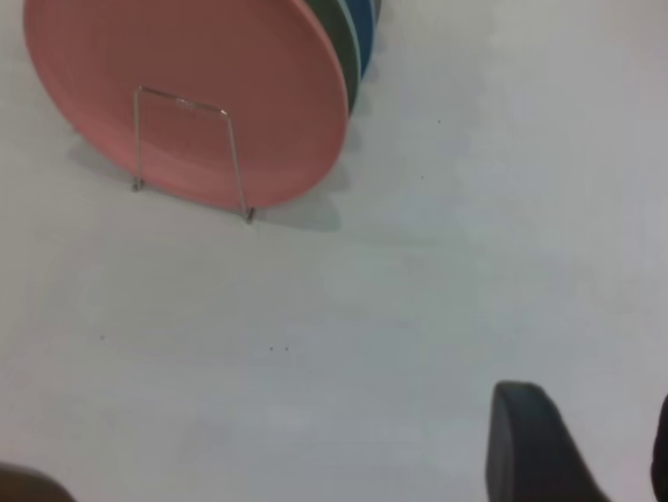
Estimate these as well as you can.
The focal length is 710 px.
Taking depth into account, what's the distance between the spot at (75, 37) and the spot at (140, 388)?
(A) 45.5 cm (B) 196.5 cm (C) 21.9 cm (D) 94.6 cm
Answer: (C)
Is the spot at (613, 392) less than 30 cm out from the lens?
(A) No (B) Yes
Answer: (A)
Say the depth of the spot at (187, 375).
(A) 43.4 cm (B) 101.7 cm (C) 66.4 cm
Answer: (A)
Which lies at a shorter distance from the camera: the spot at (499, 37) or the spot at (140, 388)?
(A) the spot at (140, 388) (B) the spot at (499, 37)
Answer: (A)
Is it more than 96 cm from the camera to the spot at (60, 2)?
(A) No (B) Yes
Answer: (A)
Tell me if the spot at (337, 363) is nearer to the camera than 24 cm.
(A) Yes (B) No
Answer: (B)
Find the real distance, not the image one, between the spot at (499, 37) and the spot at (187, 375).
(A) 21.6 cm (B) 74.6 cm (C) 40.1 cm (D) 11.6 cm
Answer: (C)
